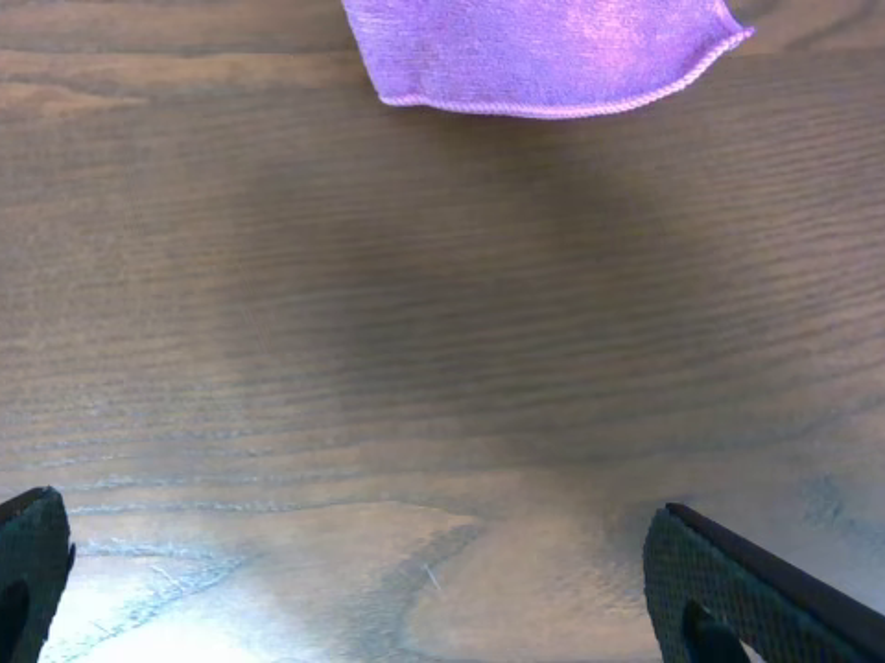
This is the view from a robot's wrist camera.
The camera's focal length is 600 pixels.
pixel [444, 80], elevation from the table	2.2 centimetres
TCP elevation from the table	12.1 centimetres
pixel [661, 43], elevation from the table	1.5 centimetres
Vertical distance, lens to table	22.1 centimetres
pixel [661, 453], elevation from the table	0.0 centimetres
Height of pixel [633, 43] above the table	1.6 centimetres
